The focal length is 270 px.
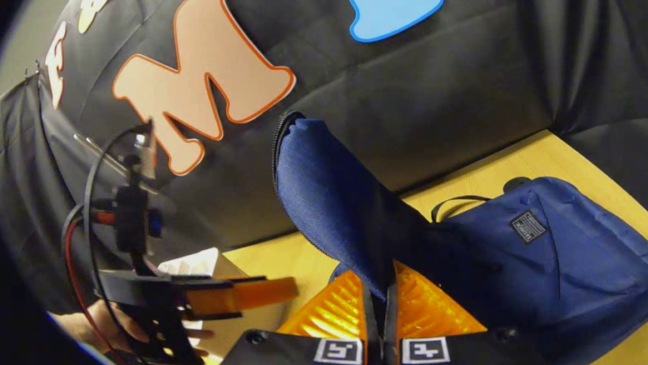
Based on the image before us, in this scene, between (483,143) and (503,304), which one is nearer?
(503,304)

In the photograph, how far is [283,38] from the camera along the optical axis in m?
0.410

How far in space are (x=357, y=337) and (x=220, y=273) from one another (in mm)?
419

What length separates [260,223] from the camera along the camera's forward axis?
0.732m

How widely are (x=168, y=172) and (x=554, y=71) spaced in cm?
93.8

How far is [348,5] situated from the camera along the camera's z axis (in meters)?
0.353

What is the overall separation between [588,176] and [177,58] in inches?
33.38

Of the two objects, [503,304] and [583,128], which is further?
[583,128]

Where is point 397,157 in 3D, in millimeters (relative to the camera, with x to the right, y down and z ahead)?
(146, -57, 517)

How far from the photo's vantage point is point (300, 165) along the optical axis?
0.126m

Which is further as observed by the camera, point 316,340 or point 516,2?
point 516,2

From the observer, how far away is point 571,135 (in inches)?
15.87

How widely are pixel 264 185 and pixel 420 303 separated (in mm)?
564

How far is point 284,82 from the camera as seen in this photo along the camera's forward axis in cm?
45.9

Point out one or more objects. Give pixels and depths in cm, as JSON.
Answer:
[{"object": "schoolbag", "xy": [566, 262], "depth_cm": 19.1}]

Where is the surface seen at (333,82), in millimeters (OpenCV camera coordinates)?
(10, -199, 442)

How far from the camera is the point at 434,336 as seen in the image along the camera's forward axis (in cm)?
7.6

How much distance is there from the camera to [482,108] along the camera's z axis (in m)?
0.420
